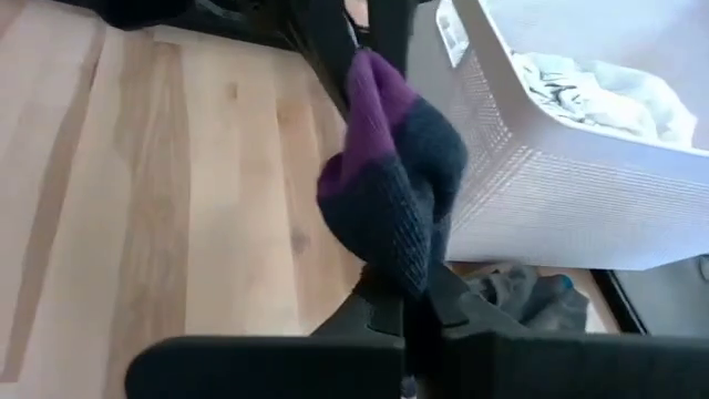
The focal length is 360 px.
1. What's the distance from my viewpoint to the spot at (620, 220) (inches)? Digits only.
12.0
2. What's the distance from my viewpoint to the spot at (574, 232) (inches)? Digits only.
12.7
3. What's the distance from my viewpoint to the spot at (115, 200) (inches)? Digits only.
11.6
